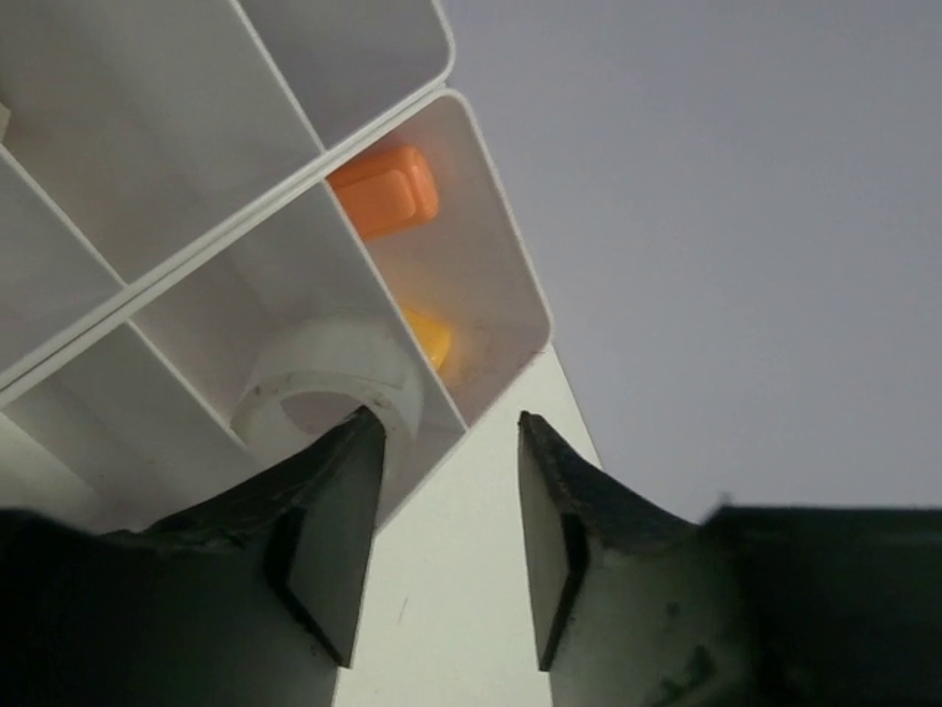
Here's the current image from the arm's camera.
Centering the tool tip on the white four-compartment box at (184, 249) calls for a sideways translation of 6 cm to the left.
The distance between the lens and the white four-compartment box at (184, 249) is 12 cm.
